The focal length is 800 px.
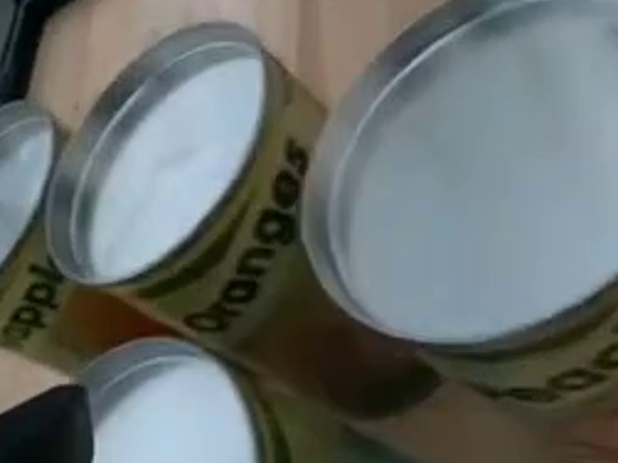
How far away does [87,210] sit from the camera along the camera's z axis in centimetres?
18.6

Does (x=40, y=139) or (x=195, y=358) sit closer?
(x=195, y=358)

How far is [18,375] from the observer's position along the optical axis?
40.9cm

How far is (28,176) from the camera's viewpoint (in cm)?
20.5

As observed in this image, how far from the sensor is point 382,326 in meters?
0.121

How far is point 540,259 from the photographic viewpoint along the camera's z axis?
0.363ft

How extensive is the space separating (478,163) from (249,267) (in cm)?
6.1

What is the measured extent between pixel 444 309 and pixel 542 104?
36 mm

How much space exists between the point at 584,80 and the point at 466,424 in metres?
0.117

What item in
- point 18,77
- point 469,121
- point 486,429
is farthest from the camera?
point 18,77

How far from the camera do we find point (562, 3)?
5.17 inches

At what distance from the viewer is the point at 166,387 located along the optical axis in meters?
0.139

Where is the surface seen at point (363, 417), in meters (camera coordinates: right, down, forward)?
(0.016, 0.054, 0.226)

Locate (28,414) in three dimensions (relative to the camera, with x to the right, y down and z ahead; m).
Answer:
(-0.032, 0.021, 0.090)

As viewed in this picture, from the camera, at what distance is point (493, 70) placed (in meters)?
0.134

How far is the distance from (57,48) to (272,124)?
47.5 cm

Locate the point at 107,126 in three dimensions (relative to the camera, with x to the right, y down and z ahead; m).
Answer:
(-0.048, -0.025, 0.195)

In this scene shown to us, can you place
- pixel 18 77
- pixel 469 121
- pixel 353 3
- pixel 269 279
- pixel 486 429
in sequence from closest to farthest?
pixel 469 121, pixel 269 279, pixel 486 429, pixel 353 3, pixel 18 77

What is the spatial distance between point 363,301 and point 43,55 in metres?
0.537

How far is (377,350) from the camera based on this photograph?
20.3 centimetres

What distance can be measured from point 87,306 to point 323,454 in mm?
95

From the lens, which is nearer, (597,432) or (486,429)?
(597,432)

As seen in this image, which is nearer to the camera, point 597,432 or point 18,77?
point 597,432
